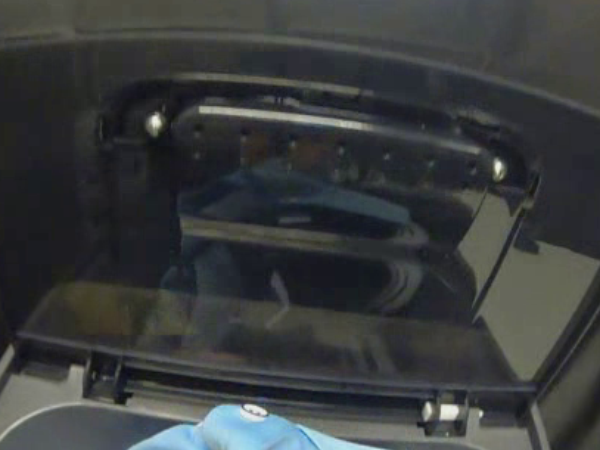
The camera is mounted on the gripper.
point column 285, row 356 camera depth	27.1 cm
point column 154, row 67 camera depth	17.6 cm
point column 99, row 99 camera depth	18.3 cm
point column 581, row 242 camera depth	21.9 cm
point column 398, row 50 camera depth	64.0 cm
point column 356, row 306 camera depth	24.8 cm
